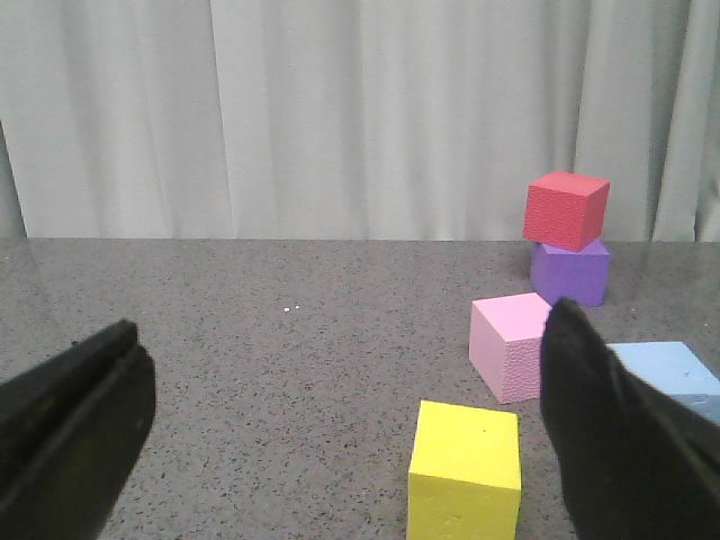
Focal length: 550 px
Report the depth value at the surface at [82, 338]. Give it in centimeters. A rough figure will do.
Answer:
54 cm
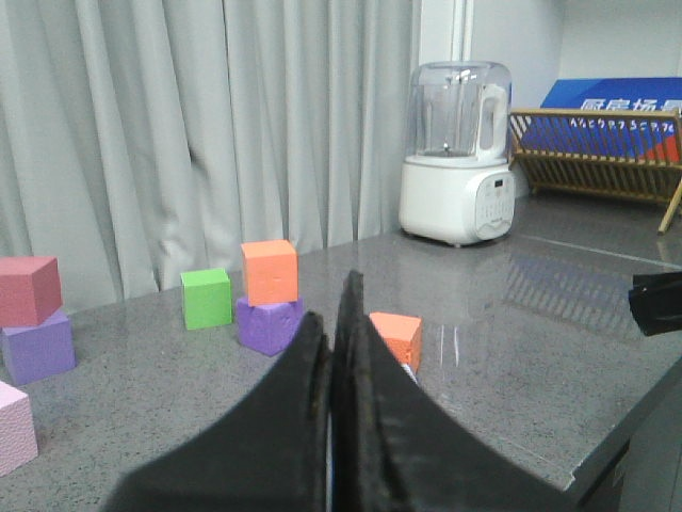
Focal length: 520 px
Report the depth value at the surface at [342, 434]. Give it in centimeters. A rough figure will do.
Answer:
10 cm
